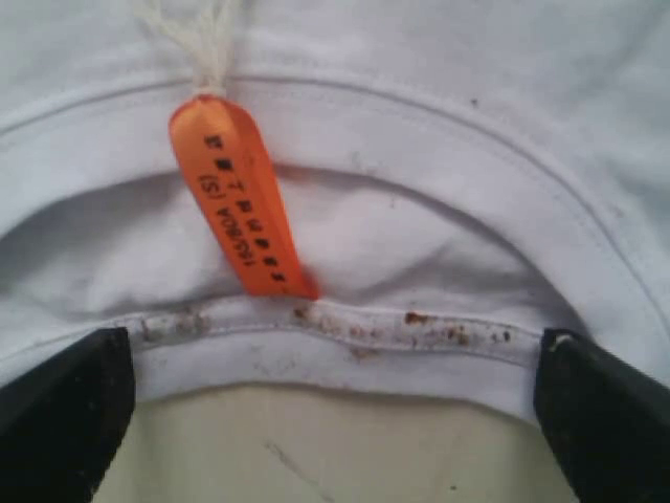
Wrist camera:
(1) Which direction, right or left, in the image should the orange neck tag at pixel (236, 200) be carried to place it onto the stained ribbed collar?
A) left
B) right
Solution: B)
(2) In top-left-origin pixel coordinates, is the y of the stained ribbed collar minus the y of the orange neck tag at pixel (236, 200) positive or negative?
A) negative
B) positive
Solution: B)
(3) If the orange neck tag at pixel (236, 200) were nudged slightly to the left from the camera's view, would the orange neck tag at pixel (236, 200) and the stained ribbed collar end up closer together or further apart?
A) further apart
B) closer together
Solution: A)
